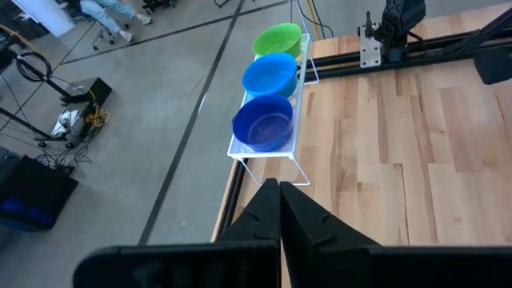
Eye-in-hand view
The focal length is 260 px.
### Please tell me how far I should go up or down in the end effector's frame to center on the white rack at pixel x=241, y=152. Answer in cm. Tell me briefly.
Shift 12.6cm down.

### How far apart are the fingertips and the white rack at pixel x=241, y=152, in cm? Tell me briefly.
39.2cm, roughly.

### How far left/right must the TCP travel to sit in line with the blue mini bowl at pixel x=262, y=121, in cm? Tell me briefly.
Approximately 0.4cm left.

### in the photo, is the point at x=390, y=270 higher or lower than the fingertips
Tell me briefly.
The point at x=390, y=270 is lower in the photo.

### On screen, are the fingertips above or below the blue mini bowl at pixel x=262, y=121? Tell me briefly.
In the 2D image, the fingertips are below the blue mini bowl at pixel x=262, y=121.

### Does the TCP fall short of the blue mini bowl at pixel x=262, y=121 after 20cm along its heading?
Yes

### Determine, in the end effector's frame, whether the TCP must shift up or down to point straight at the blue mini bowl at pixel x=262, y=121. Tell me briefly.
It's down.

